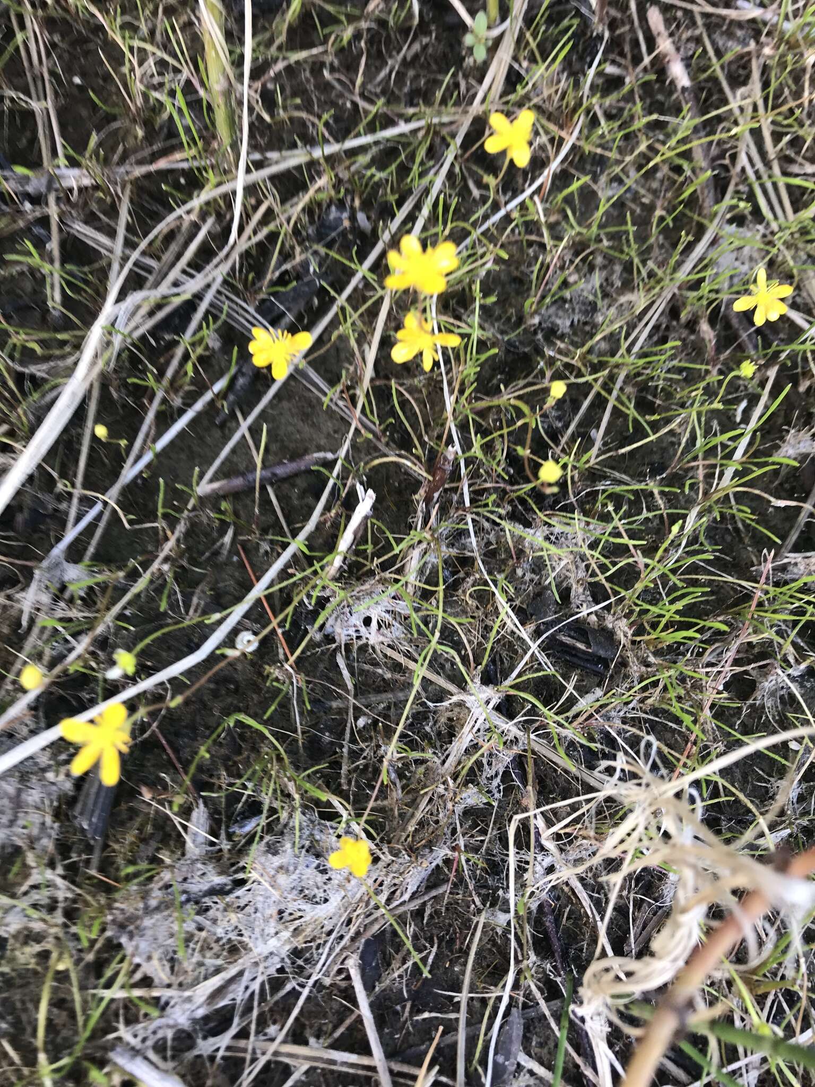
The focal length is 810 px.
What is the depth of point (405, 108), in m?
0.189
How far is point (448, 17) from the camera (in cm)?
19.0
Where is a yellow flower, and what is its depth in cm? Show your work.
Location: (99, 742)
Opposite edges: (102, 784), (104, 709)
Size in the image = sqrt((104 - 102)**2 + (784 - 709)**2) = 75 px
True size ~ 1.3 cm
Depth = focal length * true size / size in the image = 810 * 1.3 / 75 = 14.0 cm
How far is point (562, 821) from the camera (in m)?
0.179
